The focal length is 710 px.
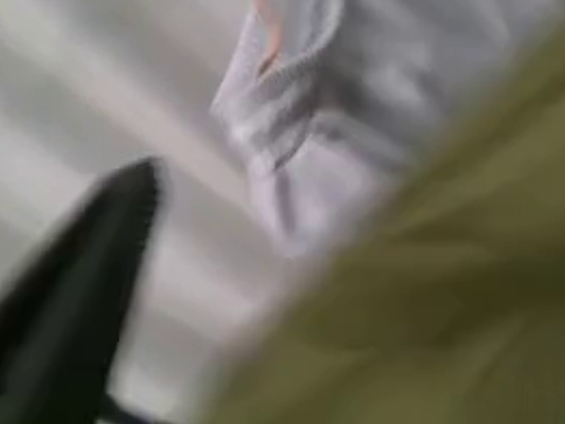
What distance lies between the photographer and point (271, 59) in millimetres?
359

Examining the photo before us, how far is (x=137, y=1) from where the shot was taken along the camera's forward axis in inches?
39.49

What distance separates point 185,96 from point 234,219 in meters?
0.25

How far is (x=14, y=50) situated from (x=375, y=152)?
748 millimetres

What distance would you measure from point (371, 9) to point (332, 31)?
0.219 ft

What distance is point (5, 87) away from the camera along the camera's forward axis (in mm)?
1001

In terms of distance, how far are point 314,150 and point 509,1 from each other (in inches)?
14.07

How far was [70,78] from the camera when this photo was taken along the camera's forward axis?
3.368 ft

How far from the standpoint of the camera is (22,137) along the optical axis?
1.04 meters

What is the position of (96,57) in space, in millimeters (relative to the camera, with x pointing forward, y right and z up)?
(1023, -262, 220)

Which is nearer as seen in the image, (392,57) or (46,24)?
(392,57)

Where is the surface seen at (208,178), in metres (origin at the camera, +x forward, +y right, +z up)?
(1.188, -0.120, 0.056)

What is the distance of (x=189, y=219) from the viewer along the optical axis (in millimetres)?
1215

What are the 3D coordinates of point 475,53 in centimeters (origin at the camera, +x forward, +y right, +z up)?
(52.6, 14.8, 12.3)

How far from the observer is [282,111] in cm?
35.1

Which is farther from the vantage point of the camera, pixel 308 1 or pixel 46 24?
pixel 46 24

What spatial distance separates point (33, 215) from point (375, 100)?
827 mm

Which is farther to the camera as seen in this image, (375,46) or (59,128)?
(59,128)

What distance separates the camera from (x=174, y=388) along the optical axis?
54.29 inches

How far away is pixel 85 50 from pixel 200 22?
0.17 metres

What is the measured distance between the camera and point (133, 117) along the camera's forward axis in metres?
1.09
